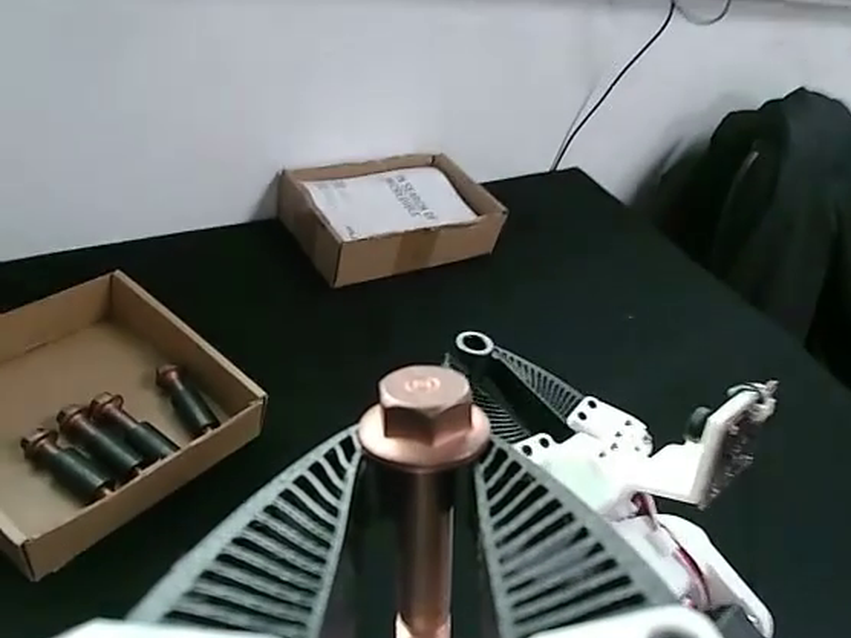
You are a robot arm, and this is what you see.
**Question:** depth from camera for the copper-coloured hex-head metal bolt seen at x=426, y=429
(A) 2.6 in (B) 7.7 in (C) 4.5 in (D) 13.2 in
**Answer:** C

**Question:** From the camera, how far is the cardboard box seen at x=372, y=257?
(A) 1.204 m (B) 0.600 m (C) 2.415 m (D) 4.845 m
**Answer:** B

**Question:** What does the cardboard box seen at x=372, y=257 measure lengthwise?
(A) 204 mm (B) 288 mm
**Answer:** A

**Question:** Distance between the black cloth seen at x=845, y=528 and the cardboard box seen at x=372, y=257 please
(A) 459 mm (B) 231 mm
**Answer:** A

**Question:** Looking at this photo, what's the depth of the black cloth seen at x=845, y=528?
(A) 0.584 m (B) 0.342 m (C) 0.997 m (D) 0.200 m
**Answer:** A

